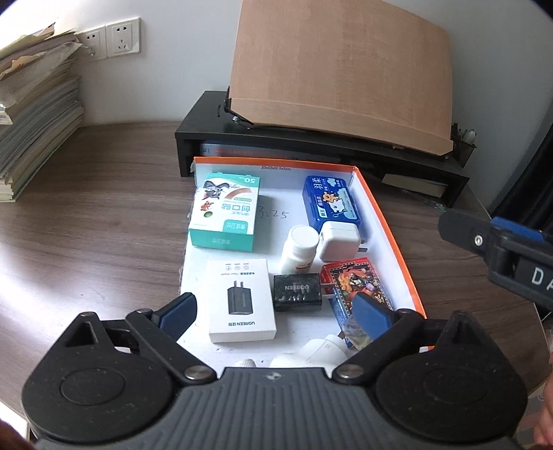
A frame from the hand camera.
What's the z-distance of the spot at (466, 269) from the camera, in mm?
317 millimeters
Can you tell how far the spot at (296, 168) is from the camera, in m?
0.347 meters
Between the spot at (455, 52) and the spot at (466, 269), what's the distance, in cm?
47.1 centimeters
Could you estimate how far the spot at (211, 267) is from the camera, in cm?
23.9 centimeters
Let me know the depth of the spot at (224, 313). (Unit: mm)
211 millimeters
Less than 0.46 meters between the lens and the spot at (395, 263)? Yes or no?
Yes
